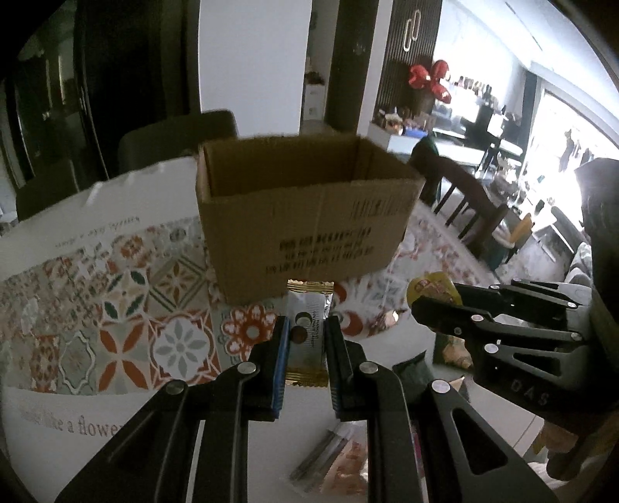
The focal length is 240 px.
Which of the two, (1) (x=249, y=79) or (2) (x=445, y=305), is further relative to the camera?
(1) (x=249, y=79)

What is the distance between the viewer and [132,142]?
18.71 inches

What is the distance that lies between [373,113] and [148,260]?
2.61 metres

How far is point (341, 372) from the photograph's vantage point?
0.08 meters

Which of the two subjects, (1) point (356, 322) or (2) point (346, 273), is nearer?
(1) point (356, 322)

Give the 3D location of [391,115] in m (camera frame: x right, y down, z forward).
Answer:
(0.839, -1.459, 1.923)

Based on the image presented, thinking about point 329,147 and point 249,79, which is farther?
point 249,79

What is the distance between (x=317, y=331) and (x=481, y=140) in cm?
393.3

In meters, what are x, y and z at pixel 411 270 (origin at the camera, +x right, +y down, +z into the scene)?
(0.164, 0.012, 0.346)

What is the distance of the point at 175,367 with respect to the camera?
21.9 cm

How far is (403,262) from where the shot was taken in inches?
14.02

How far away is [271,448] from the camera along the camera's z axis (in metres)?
0.18

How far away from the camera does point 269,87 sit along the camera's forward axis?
106.4cm

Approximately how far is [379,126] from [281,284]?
7.866 ft

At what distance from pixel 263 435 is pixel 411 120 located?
9.176 ft

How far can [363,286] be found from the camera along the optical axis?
1.044 ft

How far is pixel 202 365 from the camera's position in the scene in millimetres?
227

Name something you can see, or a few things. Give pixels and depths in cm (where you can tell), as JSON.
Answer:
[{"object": "patterned cloth", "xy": [116, 310], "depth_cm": 25.0}, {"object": "clear wrapped snack", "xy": [333, 461]}, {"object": "yellow packet", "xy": [433, 286], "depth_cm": 14.4}, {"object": "white snack bar", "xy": [306, 329], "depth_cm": 12.0}, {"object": "table", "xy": [128, 410], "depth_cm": 17.0}, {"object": "cardboard box", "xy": [306, 232], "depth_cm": 22.3}]
